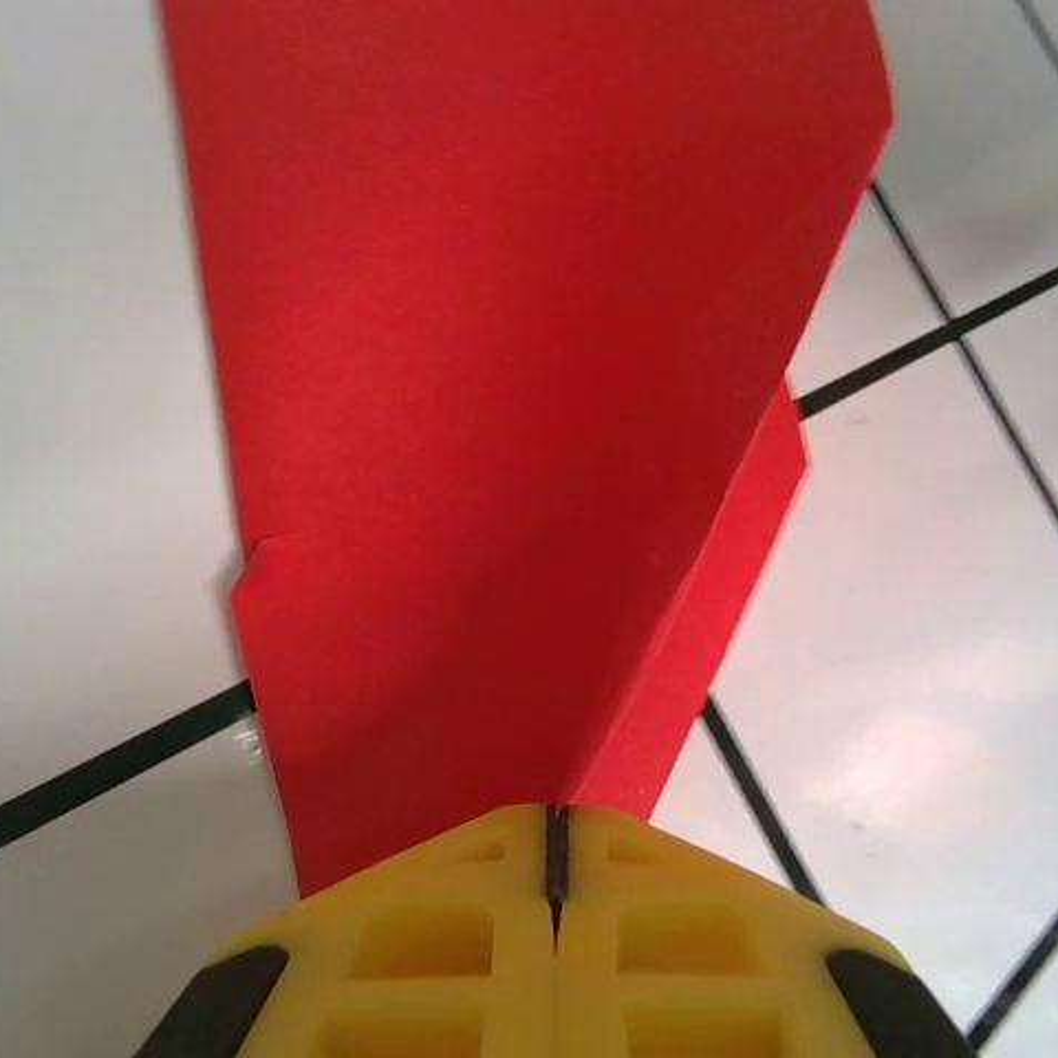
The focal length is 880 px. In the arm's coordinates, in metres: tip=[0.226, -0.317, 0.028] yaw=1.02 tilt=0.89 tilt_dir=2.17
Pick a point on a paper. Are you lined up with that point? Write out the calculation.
Paper: at (505, 375)
Spot straight below the gripper: (486, 848)
Error right in the image ≈ 0.001 m
Error up in the image ≈ 0.065 m
Image right, in the arm's axes = (cos(yaw), sin(yaw)) = (cos(1.02), sin(1.02)) = (0.523, 0.852)
Image up, in the arm's axes = (-sin(yaw), cos(yaw)) = (-0.852, 0.523)
Move = error right × image right + error up × image up = 0.001 × (0.523, 0.852) + 0.065 × (-0.852, 0.523) = (-0.055, 0.035) m
Goal = tip + move = (0.226, -0.317) + (-0.055, 0.035) = (0.171, -0.282) m
Length of the move = √((-0.055)² + 0.035²) = 0.065 m
Lined up (within 0.02 m)? 0.065 ≥ 0.02, so no
